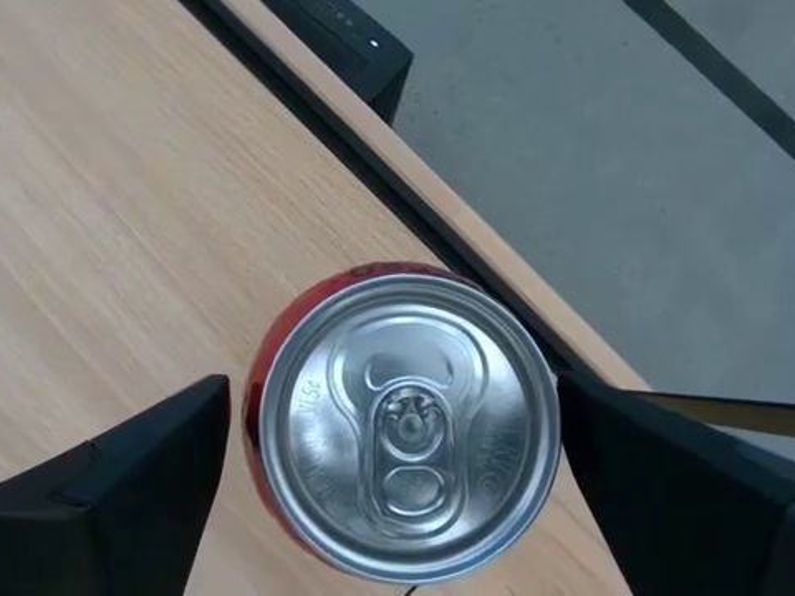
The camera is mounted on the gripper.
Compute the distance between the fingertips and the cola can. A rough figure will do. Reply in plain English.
The separation between the fingertips and the cola can measures 1 cm.

